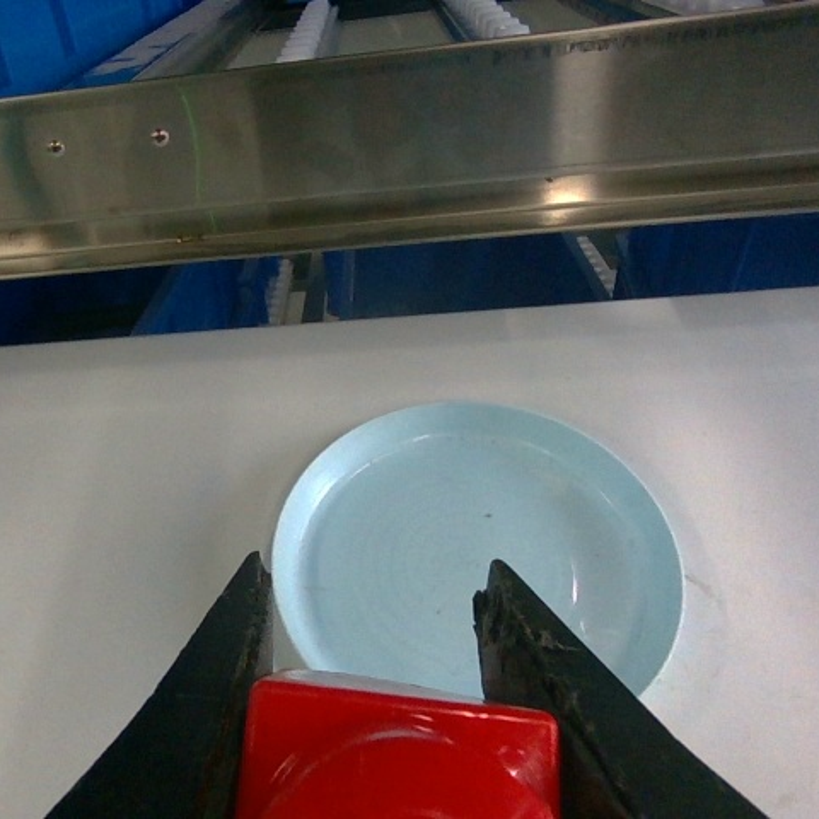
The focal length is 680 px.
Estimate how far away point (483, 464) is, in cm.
36.8
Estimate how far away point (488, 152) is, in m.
0.349
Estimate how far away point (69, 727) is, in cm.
30.2
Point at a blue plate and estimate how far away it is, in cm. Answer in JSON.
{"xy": [478, 546], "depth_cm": 33.5}
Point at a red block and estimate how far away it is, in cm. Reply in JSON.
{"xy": [400, 751], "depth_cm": 6.5}
